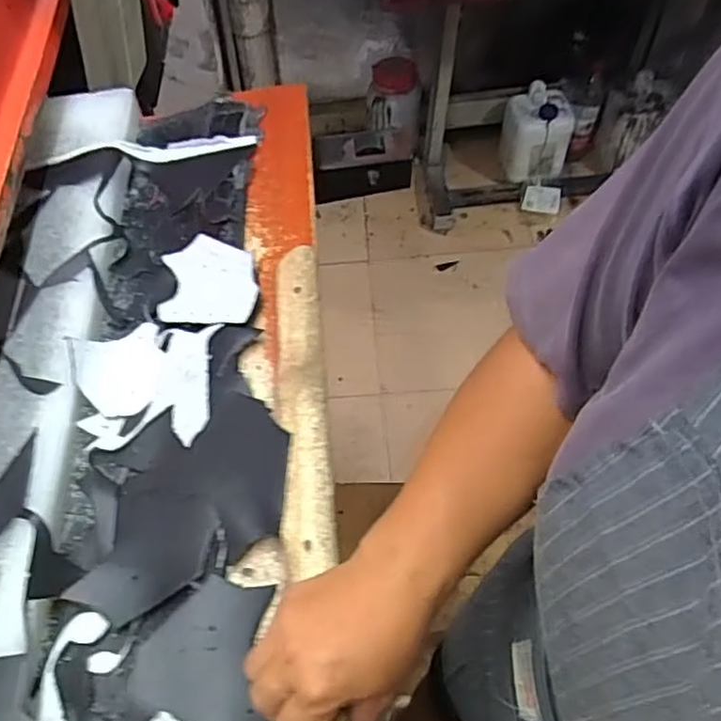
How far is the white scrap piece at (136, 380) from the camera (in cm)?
58.6
